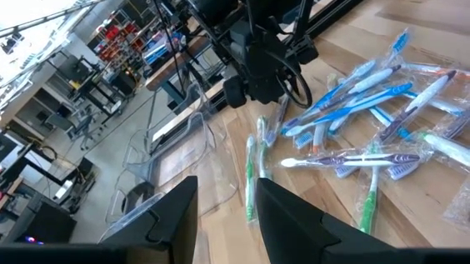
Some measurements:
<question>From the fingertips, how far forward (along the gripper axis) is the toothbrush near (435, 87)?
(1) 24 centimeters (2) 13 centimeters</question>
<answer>1</answer>
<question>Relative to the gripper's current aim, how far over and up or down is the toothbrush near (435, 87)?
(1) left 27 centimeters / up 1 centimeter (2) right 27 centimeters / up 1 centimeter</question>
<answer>2</answer>
